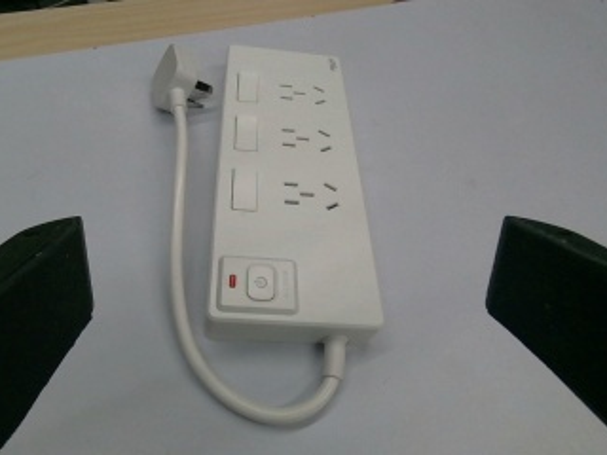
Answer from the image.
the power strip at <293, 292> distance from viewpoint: 19.7 cm
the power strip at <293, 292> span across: 8.3 cm
